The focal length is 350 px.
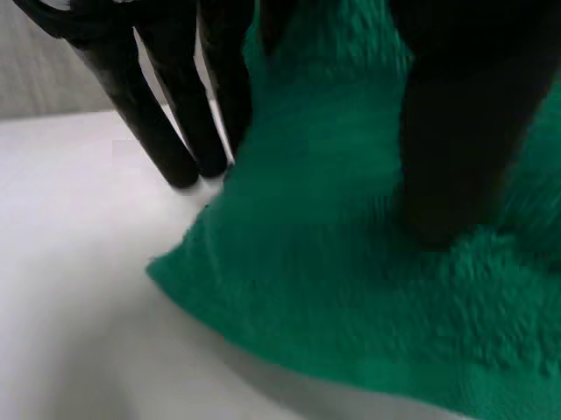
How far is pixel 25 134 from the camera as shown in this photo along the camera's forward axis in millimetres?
464

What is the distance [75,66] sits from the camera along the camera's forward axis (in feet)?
1.786

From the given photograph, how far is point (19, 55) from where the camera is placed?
1.625 ft

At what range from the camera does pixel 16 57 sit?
494 mm

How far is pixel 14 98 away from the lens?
20.14 inches

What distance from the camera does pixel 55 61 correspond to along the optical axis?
1.719 ft

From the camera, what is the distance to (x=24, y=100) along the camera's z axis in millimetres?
519

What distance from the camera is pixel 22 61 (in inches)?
19.69
